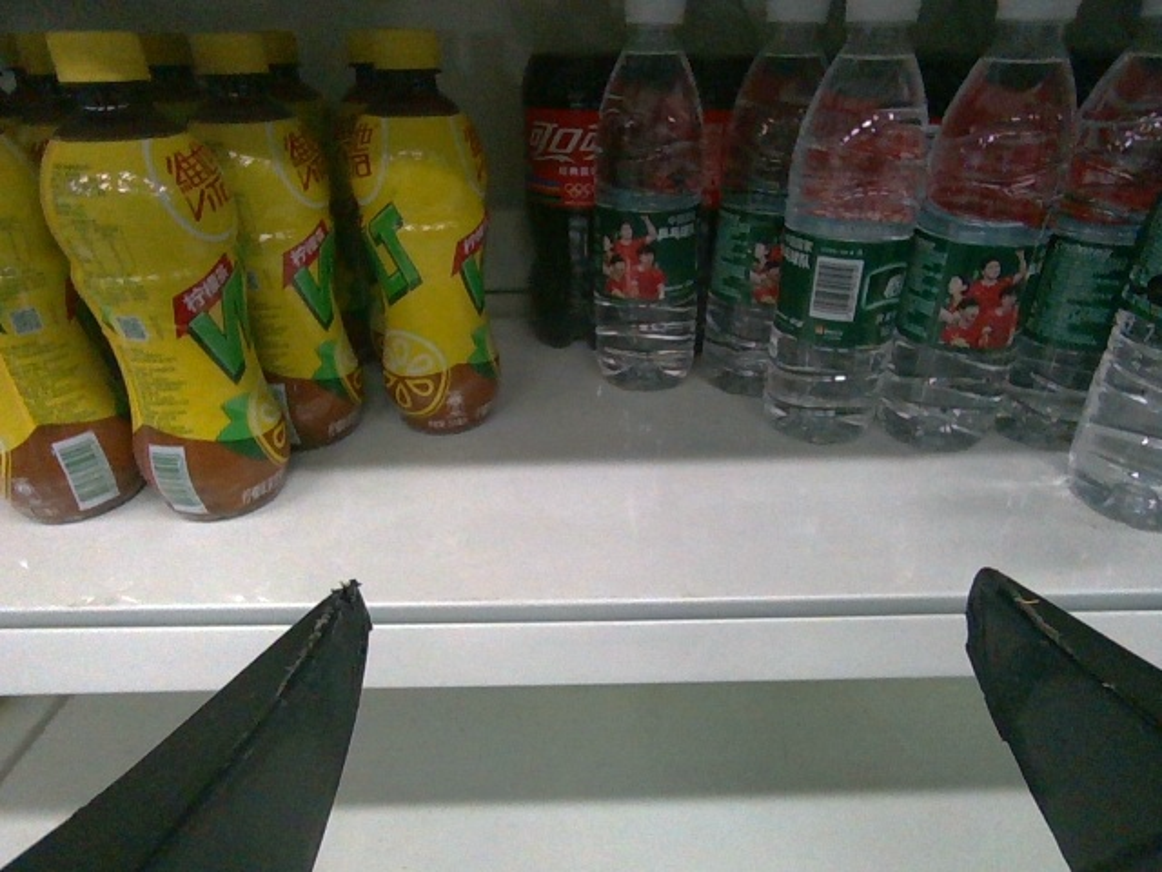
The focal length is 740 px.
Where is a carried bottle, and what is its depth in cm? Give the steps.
Position in the image: (857, 164)
Endpoints: (787, 212), (912, 227)
Size in the image = √((912 - 787)² + (227 - 212)²) = 126 px
Physical size ≈ 5.9 cm
Distance = focal length × physical size / size in the image = 740 × 5.9 / 126 = 34.7 cm
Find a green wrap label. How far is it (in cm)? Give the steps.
Position in the image: (841, 289)
Endpoints: (780, 283), (900, 295)
Size in the image = √((900 - 780)² + (295 - 283)²) = 121 px
Physical size ≈ 5.9 cm
Distance = focal length × physical size / size in the image = 740 × 5.9 / 121 = 36.1 cm
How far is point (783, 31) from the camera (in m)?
0.372
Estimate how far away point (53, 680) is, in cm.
29.7
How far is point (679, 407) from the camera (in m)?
0.452
